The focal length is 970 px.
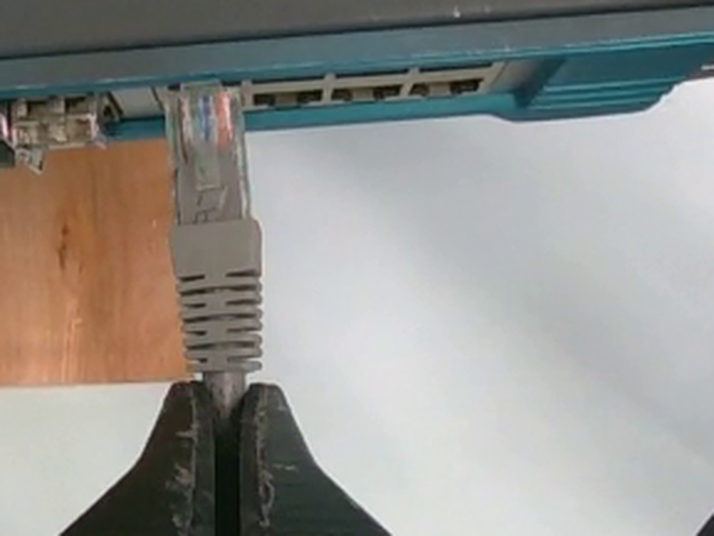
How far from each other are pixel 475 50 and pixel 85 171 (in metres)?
0.328

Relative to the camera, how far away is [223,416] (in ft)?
0.416

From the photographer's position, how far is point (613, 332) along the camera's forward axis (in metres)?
0.470

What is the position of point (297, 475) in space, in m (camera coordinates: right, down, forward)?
(-0.006, 0.022, 0.103)

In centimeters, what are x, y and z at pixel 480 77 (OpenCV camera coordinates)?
(2.1, -3.3, 17.2)

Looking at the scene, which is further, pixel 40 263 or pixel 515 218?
pixel 515 218

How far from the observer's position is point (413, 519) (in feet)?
1.464

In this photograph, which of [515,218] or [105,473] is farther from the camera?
[515,218]

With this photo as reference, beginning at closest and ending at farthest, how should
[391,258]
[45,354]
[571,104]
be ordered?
[571,104]
[45,354]
[391,258]

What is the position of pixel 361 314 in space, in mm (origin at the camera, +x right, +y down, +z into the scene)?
(1, 22, 457)

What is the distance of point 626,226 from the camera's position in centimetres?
47.7

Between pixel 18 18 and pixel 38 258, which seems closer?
pixel 18 18

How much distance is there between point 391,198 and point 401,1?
0.318 metres

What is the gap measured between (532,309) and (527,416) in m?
0.050

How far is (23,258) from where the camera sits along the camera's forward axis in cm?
43.3

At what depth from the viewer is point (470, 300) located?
18.26 inches

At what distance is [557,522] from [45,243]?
269 mm

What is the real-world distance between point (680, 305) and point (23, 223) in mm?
311

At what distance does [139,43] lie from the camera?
0.145 metres

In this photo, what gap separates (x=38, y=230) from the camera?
0.436 metres

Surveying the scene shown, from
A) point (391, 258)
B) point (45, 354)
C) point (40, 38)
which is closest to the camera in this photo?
point (40, 38)

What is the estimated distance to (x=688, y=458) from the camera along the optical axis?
465 millimetres

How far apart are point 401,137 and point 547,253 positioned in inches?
3.48
